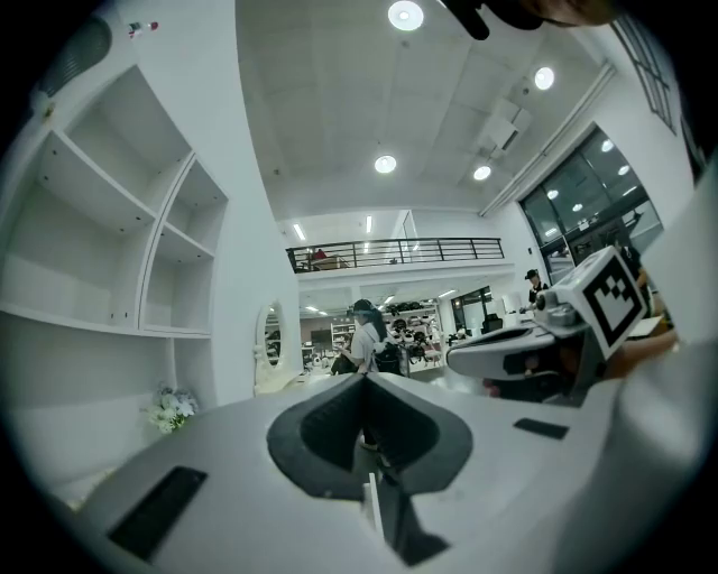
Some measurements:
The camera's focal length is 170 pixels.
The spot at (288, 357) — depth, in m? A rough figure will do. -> Approximately 1.67 m.
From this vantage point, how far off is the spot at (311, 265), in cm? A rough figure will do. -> Approximately 455 cm.
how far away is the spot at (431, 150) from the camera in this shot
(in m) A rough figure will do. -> Approximately 3.76 m.
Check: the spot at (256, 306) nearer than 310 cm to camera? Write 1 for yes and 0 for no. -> 1
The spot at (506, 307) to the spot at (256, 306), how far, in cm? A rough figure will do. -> Approximately 646 cm.
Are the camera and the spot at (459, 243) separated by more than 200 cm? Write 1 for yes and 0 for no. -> 1
